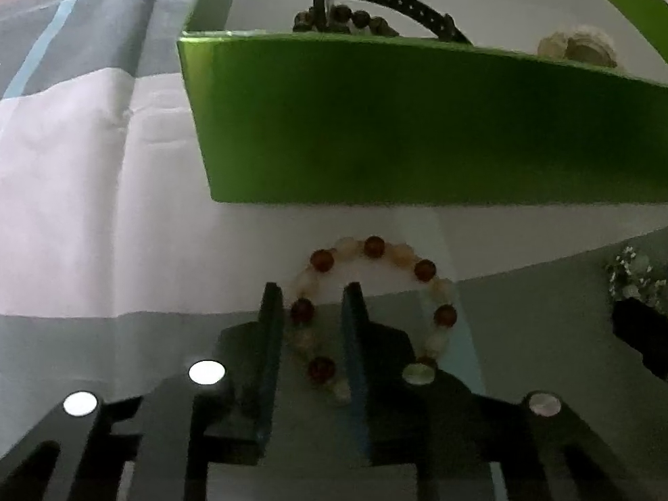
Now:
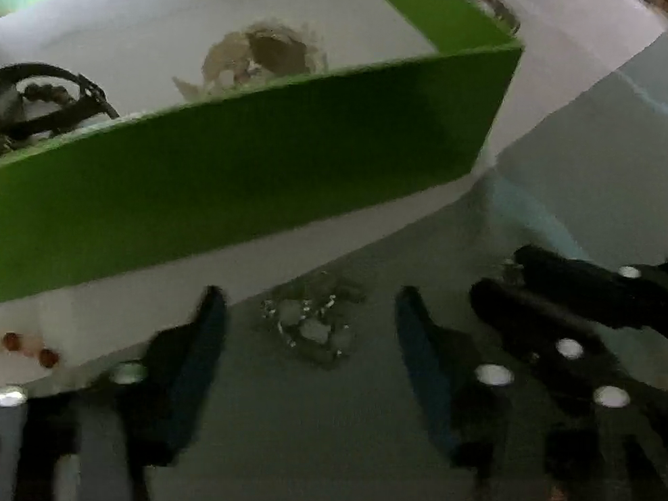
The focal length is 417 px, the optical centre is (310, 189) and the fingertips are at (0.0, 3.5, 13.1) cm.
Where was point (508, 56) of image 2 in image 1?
out of view
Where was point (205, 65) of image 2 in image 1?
[538, 50]
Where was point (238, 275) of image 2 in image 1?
[564, 231]
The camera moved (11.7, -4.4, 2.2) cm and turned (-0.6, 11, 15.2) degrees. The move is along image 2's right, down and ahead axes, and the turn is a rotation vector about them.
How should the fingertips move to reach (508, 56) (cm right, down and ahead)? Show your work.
Match in image 1: out of view, so can't triangulate
Depth ~ 13.0 cm
Right of the camera ~ 7.0 cm
Down from the camera ~ -4.7 cm
From the fingertips = (right, down, depth) - fingertips = (7.0, -4.7, 13.0) - (0.0, 3.5, 13.1) = (7.0, -8.2, -0.1) cm
Would closing now pinch that exact spot? no
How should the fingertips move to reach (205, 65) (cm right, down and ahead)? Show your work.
Match in image 1: (538, 50)
Lens distortion: too large to triangulate
Depth ~ 19.7 cm
Right of the camera ~ -5.2 cm
Down from the camera ~ -6.2 cm
From the fingertips = (right, down, depth) - fingertips = (-5.2, -6.2, 19.7) - (0.0, 3.5, 13.1) = (-5.2, -9.7, 6.6) cm
Would closing now pinch that exact spot? no
